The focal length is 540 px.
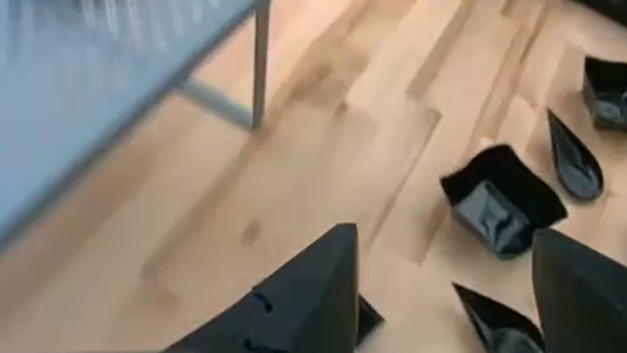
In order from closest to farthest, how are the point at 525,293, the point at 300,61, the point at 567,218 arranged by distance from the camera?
1. the point at 525,293
2. the point at 567,218
3. the point at 300,61

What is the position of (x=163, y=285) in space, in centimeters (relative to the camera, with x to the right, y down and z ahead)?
(-10.2, 7.5, 40.0)

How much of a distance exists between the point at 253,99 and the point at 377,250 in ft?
0.511

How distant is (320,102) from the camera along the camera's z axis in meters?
0.502

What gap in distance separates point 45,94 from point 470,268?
1.039 feet

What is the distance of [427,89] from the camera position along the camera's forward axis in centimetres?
52.8

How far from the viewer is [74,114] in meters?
0.281

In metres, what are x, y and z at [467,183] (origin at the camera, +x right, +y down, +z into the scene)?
(0.131, 0.006, 0.448)

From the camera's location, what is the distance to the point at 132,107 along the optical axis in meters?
0.287

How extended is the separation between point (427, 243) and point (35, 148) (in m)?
0.285

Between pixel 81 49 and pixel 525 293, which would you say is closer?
pixel 81 49

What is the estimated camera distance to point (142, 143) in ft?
1.499

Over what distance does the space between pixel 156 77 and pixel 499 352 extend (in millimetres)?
296

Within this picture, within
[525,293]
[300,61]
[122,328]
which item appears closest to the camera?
[122,328]

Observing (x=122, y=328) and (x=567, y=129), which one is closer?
(x=122, y=328)

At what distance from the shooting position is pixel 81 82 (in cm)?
29.1

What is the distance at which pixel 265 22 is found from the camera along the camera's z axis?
1.236 feet

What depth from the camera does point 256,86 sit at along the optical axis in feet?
1.409

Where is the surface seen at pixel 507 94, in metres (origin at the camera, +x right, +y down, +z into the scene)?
(0.202, -0.085, 0.538)

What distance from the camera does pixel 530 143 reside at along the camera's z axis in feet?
1.665

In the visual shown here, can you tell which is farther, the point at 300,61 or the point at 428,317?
the point at 300,61

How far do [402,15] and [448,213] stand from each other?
0.241 meters

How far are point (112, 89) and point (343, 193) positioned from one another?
213mm
